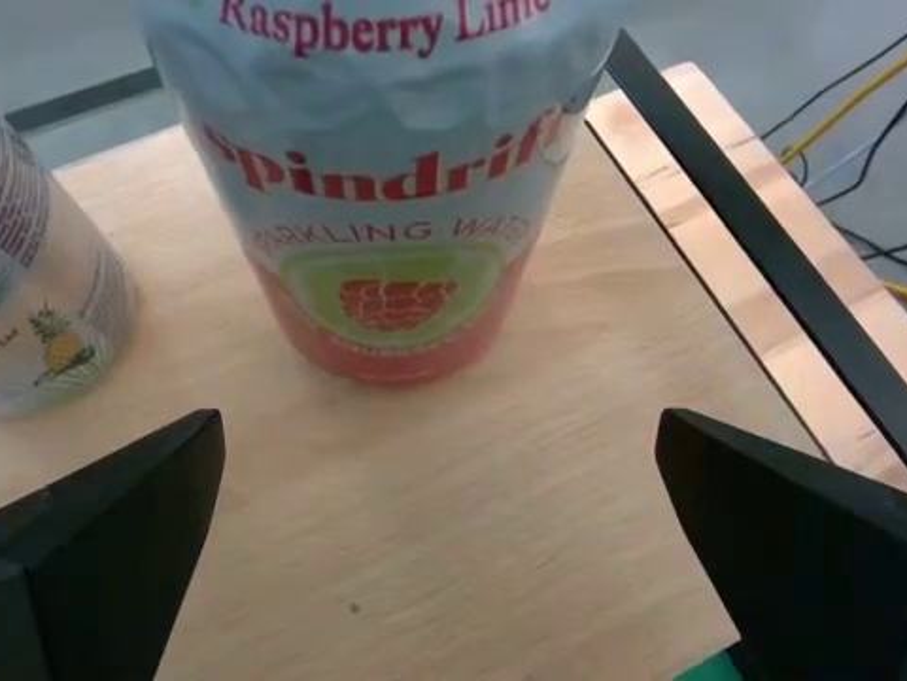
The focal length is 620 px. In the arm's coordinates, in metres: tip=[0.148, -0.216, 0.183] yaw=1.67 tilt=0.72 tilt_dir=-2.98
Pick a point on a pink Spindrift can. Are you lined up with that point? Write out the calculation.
Pink Spindrift can: at (397, 180)
Spot straight below the gripper: (450, 478)
Offset right in the picture ≈ -0.008 m
Offset up in the picture ≈ 0.026 m
Picture right, in the arm's axes = (cos(yaw), sin(yaw)) = (cos(1.67), sin(1.67)) = (-0.099, 0.995)
Picture up, in the arm's axes = (-sin(yaw), cos(yaw)) = (-0.995, -0.099)
Move = offset right * picture right + offset up * picture up = -0.008 * (-0.099, 0.995) + 0.026 * (-0.995, -0.099) = (-0.025, -0.011) m
New position = tip + move = (0.148, -0.216) + (-0.025, -0.011) = (0.123, -0.227) m
Length of the move = sqrt((-0.025)^2 + (-0.011)^2) = 0.027 m
Lined up (within 0.02 m)? 0.027 >= 0.02, so no
